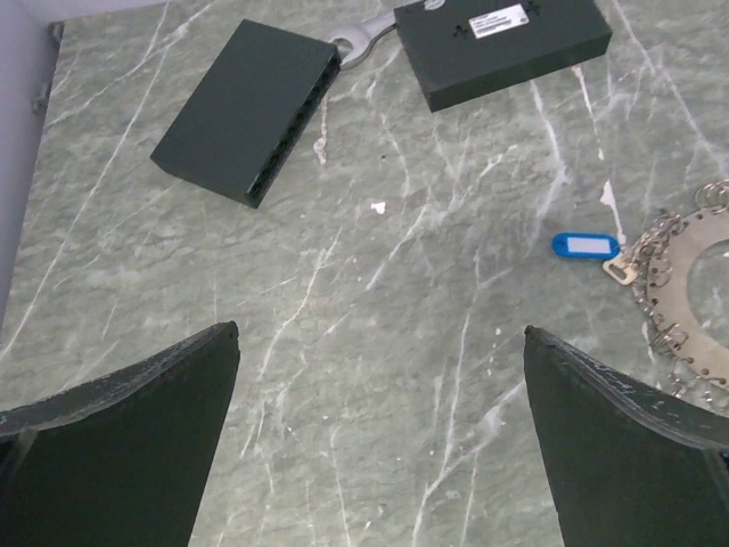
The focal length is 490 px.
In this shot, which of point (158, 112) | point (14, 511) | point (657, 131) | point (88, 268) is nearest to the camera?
point (14, 511)

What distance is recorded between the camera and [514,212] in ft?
1.226

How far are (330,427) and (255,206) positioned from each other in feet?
0.623

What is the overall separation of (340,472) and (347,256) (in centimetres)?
15.7

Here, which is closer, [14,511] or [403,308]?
[14,511]

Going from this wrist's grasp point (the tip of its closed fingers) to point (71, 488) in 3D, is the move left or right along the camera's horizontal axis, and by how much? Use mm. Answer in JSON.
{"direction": "left", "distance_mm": 49}

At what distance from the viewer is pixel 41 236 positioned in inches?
17.79

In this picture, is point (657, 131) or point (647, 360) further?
point (657, 131)

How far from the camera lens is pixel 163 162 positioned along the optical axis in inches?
16.72

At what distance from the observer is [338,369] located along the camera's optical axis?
360mm

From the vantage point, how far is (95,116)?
488 millimetres

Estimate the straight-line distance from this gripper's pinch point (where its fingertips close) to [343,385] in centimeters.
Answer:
21.6

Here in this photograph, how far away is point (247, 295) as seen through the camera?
39.4 centimetres

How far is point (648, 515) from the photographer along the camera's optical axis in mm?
72

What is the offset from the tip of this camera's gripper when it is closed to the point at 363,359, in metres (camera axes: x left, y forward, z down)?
(0.005, 0.209, 0.044)

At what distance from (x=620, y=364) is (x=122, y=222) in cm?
41.5

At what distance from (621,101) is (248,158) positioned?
309 millimetres

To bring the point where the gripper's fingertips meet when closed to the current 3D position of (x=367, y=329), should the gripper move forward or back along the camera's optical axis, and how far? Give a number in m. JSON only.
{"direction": "forward", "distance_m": 0.216}

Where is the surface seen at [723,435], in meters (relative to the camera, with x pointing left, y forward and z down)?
(-0.051, 0.065, 0.023)

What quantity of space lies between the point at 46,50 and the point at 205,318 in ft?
1.289

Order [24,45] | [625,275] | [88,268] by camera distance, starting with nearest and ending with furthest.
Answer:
[625,275]
[88,268]
[24,45]

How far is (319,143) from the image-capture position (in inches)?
16.87

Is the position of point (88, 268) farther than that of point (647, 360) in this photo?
Yes

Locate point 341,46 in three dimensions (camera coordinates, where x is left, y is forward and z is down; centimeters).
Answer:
(2.1, 46.0, -21.1)

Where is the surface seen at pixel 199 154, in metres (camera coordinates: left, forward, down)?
(0.136, 0.420, -0.099)

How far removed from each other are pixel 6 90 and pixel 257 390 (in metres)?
0.402

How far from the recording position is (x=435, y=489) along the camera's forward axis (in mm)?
320
